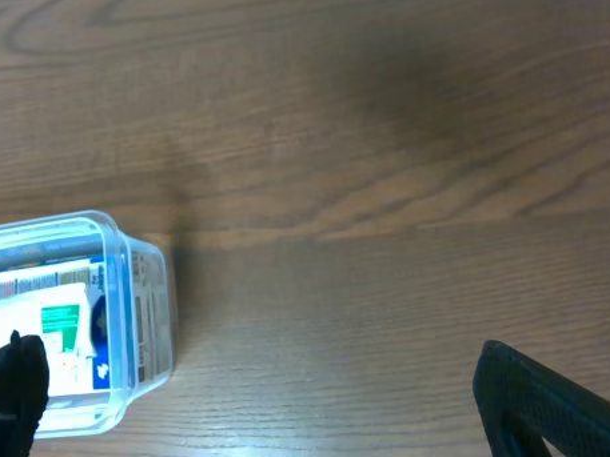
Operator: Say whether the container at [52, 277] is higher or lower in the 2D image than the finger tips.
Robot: higher
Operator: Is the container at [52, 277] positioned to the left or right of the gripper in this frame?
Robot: left
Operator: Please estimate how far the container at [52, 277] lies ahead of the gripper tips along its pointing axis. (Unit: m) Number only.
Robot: 0.196
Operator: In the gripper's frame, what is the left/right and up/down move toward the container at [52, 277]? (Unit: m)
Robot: left: 0.154, down: 0.102
